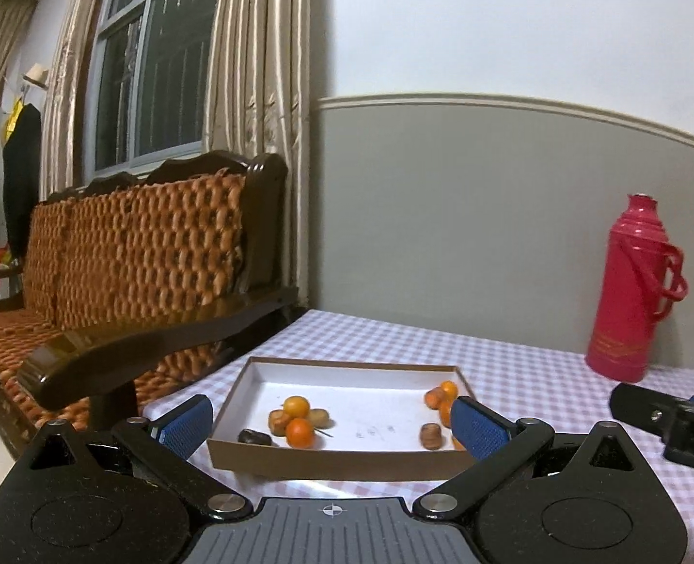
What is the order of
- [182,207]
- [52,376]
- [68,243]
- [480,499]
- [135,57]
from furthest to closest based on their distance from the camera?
[135,57], [68,243], [182,207], [52,376], [480,499]

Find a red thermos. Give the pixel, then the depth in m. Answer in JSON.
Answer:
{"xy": [634, 291], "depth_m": 0.529}

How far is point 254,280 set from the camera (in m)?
0.830

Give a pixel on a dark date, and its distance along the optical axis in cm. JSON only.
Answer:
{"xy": [253, 437], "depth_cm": 37.7}

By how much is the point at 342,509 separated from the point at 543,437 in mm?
60

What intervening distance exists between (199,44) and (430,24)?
3.595 feet

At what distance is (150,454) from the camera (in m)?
0.070

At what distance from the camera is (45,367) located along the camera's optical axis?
0.329 m

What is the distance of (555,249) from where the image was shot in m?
0.714

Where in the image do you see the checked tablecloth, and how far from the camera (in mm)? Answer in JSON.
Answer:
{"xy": [517, 364], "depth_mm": 654}

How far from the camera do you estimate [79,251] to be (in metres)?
1.094

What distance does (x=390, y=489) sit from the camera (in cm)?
34.1

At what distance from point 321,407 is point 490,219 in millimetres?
554

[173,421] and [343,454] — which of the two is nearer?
[173,421]

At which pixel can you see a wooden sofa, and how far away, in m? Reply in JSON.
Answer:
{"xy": [139, 287], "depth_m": 0.914}

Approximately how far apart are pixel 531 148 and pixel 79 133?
2047 mm

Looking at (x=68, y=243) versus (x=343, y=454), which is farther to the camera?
(x=68, y=243)

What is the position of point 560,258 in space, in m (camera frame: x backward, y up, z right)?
(-0.712, 0.060, 0.478)

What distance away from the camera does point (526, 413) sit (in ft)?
1.588

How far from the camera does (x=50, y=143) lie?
4.446 feet

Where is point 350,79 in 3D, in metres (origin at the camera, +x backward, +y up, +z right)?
(-0.854, 0.539, 0.014)

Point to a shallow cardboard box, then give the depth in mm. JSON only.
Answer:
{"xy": [333, 457], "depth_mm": 343}
